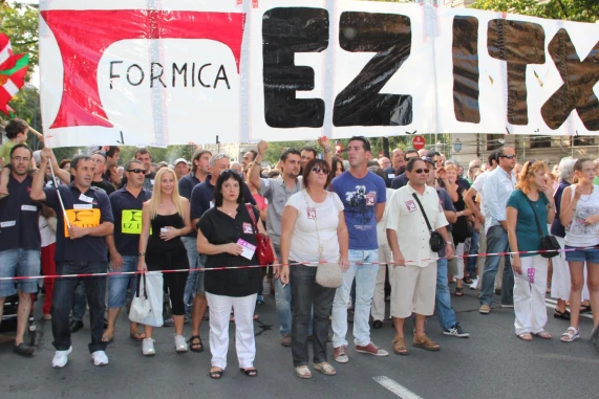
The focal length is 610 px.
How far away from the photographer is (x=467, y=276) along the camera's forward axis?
10.2m

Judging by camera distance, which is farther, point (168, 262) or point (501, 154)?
point (501, 154)

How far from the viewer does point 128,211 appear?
6.60m

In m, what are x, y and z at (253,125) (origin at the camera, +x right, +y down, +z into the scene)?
(-0.42, -0.68, 5.57)

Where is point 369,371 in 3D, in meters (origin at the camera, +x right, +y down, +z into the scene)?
(0.64, 1.56, 5.63)

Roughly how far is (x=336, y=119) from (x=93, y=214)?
253 centimetres

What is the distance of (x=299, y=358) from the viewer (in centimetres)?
558

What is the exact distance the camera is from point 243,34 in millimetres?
5588

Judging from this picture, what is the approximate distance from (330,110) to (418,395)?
8.70 feet

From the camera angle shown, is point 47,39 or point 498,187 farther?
point 498,187

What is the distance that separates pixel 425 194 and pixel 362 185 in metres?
0.76

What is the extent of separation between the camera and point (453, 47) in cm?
612

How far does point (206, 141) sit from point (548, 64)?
148 inches

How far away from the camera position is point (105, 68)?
5291 millimetres

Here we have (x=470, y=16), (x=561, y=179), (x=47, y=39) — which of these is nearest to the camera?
(x=47, y=39)

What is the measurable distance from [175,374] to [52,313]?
1.28 metres

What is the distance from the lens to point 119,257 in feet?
21.3

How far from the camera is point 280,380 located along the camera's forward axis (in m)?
5.41

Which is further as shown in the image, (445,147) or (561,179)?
(445,147)

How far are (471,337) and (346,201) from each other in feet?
7.08

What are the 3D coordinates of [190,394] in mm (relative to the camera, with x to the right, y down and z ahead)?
(-887, 1589, 5089)

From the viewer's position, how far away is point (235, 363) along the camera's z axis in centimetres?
593

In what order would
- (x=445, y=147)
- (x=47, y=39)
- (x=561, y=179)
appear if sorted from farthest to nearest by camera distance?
(x=445, y=147) → (x=561, y=179) → (x=47, y=39)
